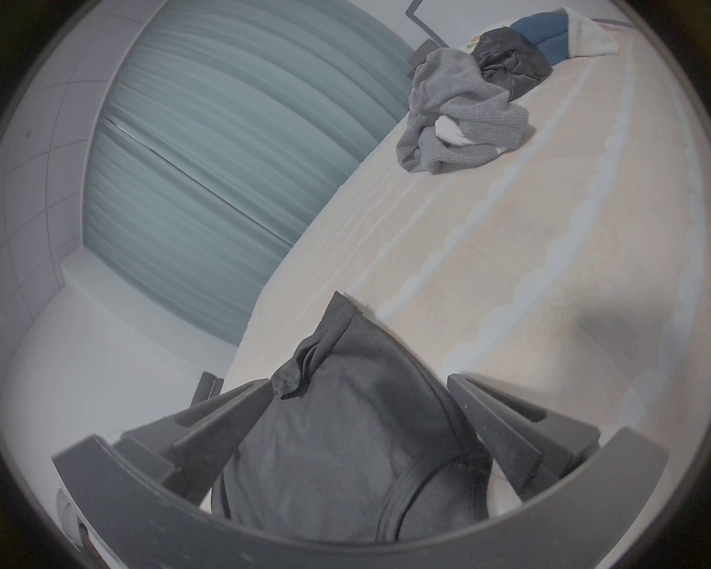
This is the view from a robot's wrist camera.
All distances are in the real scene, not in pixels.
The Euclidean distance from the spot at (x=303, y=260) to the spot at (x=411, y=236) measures 46 centimetres.
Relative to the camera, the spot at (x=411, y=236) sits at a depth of 19 centimetres.
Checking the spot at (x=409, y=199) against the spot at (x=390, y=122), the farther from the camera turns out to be the spot at (x=390, y=122).
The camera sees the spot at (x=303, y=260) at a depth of 59 centimetres.
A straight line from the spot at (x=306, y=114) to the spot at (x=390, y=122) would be 54 centimetres long.
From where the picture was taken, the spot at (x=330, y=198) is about 125 centimetres away.
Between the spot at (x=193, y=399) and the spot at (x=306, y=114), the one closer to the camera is the spot at (x=306, y=114).
